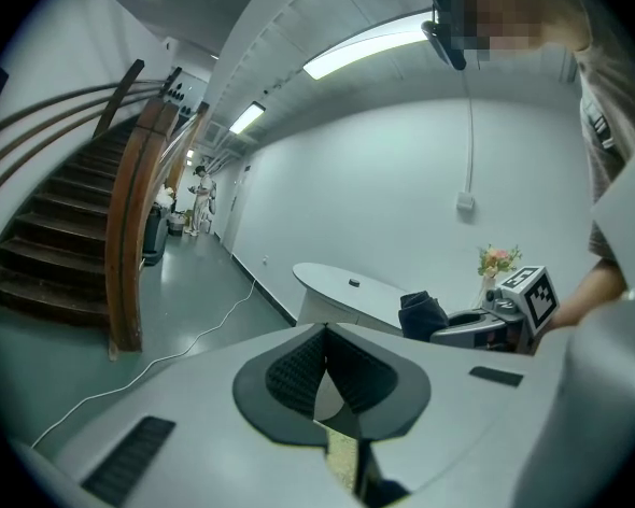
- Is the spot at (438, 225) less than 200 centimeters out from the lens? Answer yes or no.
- Yes.
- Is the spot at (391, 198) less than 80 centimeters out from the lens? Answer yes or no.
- No.
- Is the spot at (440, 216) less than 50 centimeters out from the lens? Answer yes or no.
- No.
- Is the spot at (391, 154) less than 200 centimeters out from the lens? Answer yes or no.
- Yes.
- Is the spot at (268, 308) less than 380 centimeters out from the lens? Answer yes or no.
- Yes.
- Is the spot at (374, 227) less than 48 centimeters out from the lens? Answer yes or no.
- No.
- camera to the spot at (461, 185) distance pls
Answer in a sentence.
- The depth of the spot at (461, 185) is 69.3 centimeters.
